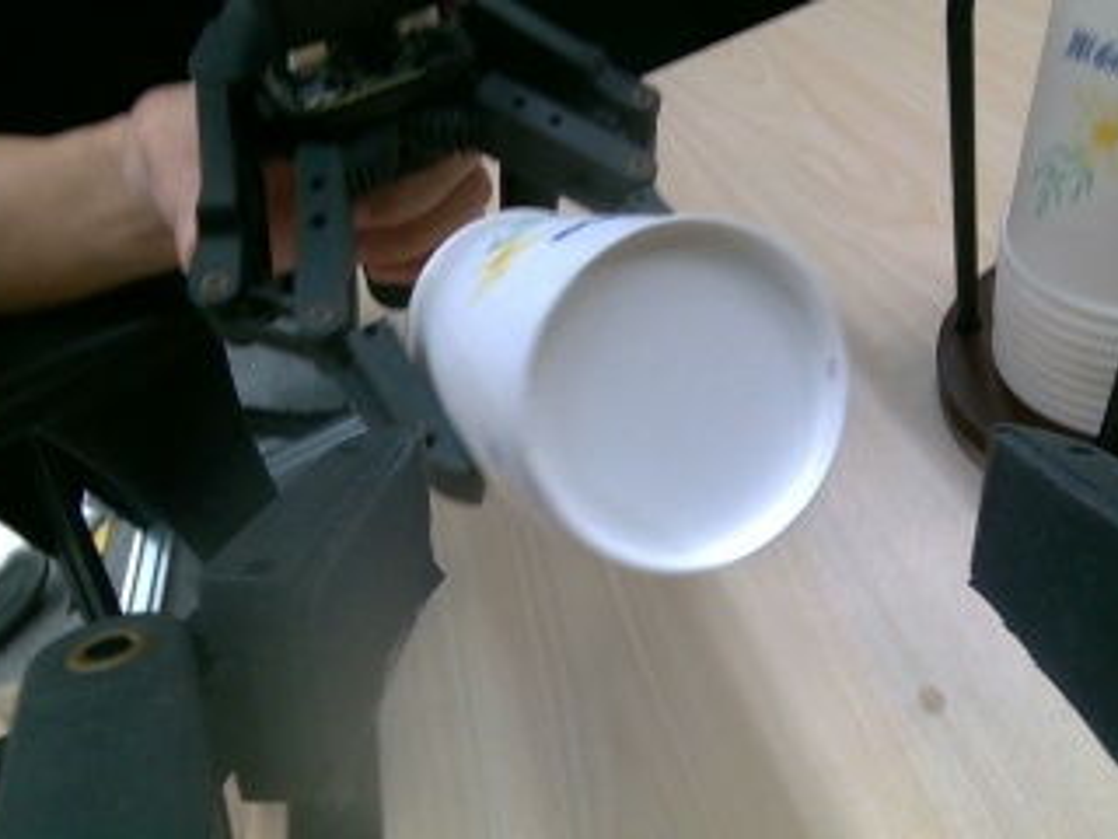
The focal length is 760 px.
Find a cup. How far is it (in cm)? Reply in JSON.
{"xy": [623, 340], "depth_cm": 10.9}
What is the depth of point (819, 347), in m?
0.120
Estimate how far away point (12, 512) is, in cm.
106.8
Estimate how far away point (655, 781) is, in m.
0.198
